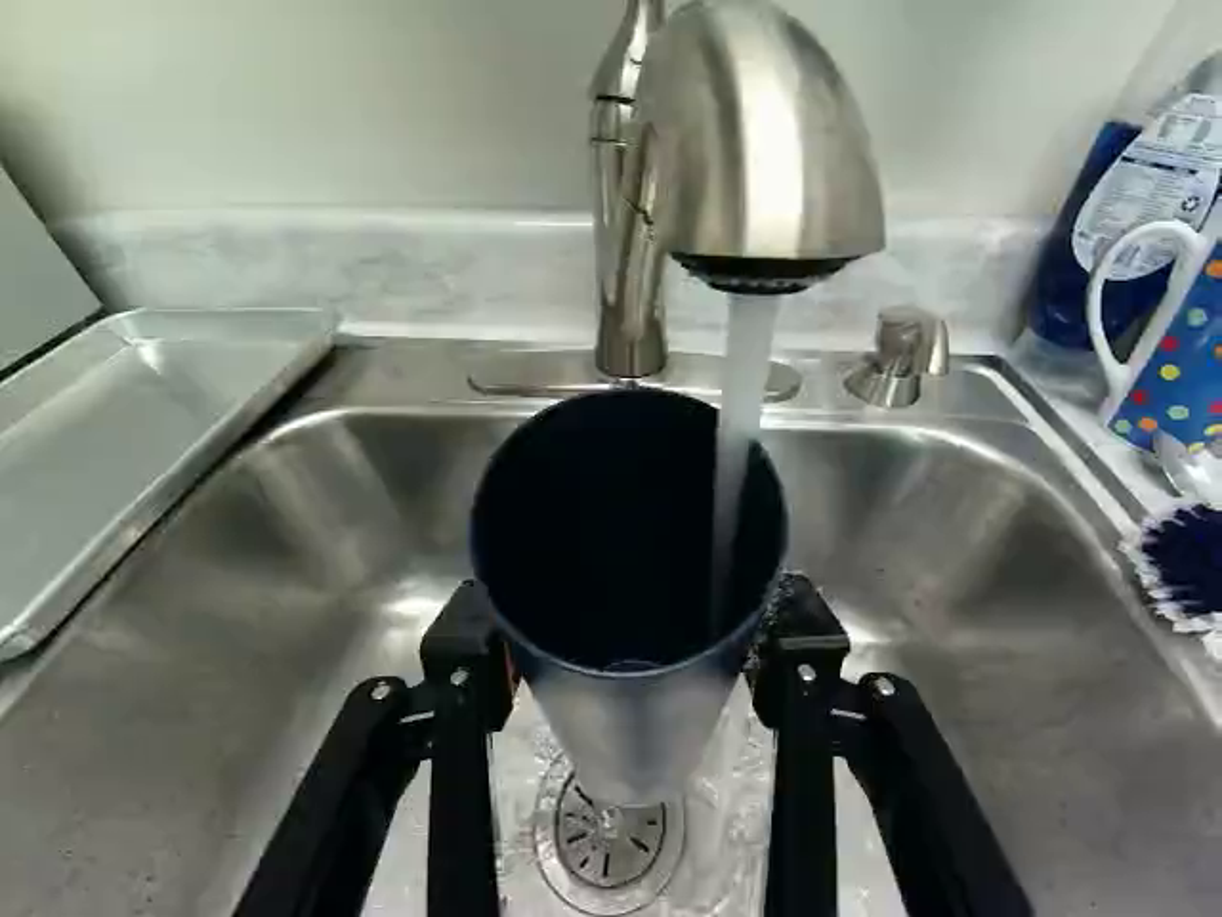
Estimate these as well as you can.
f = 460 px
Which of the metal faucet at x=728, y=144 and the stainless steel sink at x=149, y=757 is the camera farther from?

stainless steel sink

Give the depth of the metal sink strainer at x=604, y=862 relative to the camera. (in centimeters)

32.7

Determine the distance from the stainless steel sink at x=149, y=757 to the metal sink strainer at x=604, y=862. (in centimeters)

29.2

